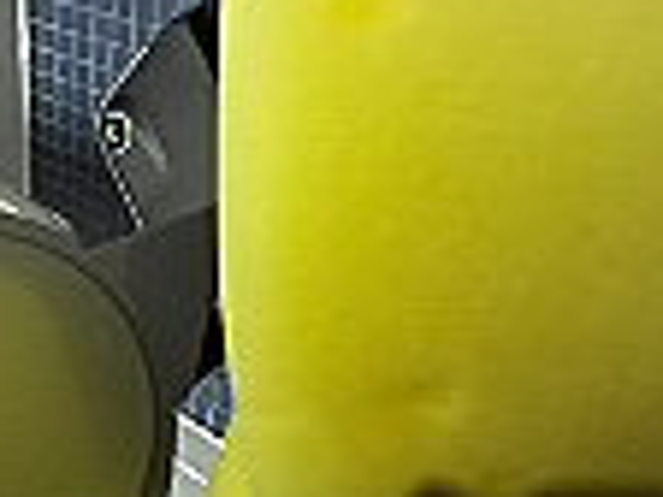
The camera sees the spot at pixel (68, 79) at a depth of 1036 millimeters.
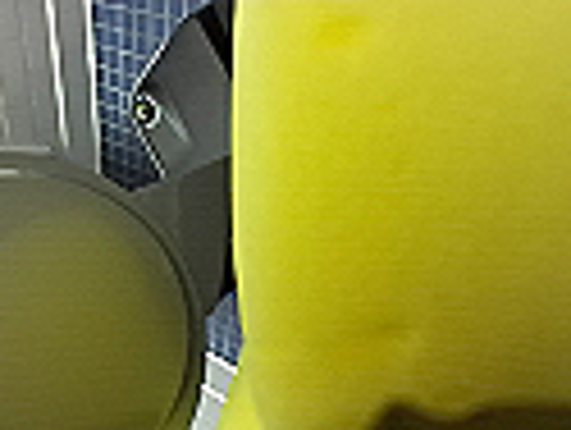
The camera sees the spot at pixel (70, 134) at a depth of 1121 millimeters.
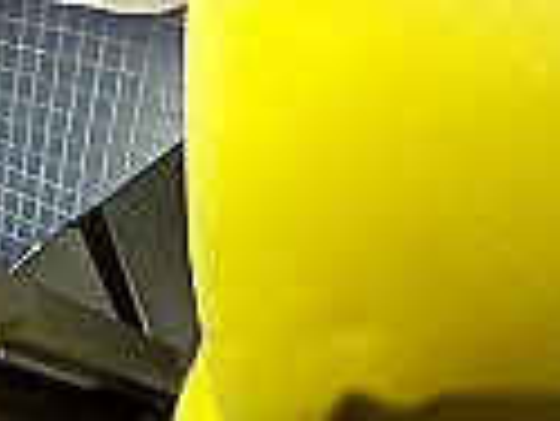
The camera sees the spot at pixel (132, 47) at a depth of 675 millimeters.
